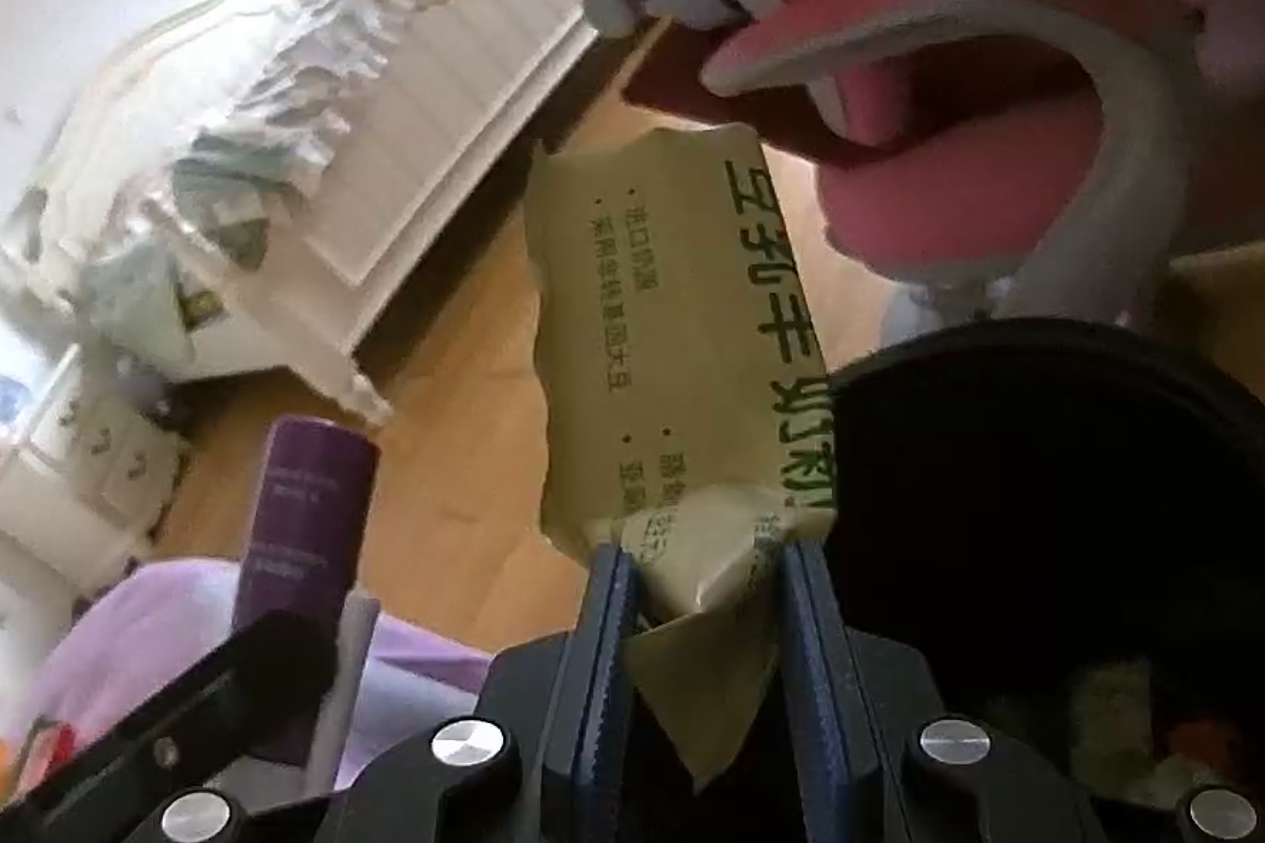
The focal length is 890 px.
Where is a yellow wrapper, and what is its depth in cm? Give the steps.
Pixel: (676, 332)
Edge pixels: (548, 463), (832, 450)
Apparent size = sqrt((832 - 548)^2 + (463 - 450)^2) = 284 px
Actual size ≈ 4.4 cm
Depth = focal length * actual size / apparent size = 890 * 4.4 / 284 = 13.8 cm
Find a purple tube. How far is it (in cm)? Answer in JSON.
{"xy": [312, 506], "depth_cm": 16.8}
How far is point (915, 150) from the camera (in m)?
0.52
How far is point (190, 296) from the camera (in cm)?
193.6
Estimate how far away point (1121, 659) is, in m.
0.45
